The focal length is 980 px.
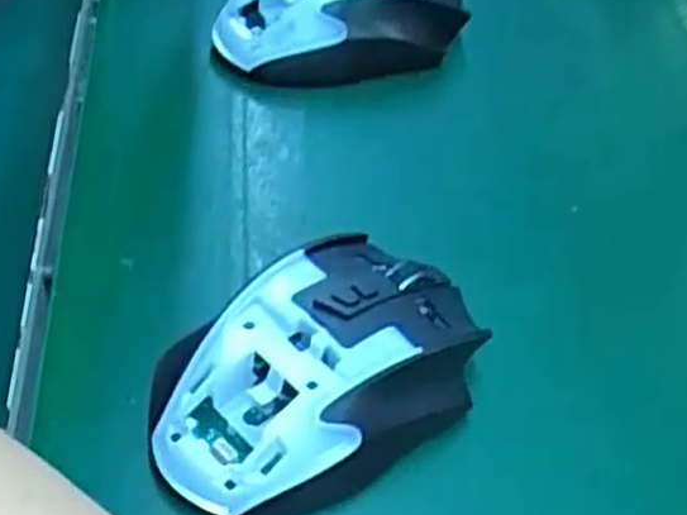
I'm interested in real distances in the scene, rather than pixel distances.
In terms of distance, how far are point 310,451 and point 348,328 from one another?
1.55 inches

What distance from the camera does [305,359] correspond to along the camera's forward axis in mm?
287

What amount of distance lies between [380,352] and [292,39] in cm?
18.1

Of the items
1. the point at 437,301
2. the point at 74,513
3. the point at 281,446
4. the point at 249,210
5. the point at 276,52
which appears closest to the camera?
the point at 74,513

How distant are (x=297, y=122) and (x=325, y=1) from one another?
52mm

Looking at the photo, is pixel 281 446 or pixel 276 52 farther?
pixel 276 52

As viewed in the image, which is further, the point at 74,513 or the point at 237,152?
the point at 237,152

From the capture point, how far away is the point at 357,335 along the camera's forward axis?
29.3 cm

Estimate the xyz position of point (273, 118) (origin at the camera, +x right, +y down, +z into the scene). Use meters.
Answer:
(-0.030, -0.059, 0.419)

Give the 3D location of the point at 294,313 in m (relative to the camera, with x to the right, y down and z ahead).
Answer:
(-0.015, 0.017, 0.294)

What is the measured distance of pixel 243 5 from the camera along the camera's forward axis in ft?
1.448

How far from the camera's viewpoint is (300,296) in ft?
0.972

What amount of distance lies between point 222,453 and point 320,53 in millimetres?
203

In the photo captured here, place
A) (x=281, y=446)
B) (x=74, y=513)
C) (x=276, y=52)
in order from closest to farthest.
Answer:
1. (x=74, y=513)
2. (x=281, y=446)
3. (x=276, y=52)

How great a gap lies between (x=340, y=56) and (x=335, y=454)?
0.209 metres

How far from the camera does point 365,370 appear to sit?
282 mm

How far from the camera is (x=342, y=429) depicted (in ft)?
0.914

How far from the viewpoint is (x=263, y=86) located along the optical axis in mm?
432

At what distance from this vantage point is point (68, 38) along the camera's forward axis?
42.2cm

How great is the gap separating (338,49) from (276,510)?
8.73 inches

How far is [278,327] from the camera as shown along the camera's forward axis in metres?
0.294

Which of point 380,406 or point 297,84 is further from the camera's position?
point 297,84

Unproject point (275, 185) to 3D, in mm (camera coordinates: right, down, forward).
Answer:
(-28, -29, 392)
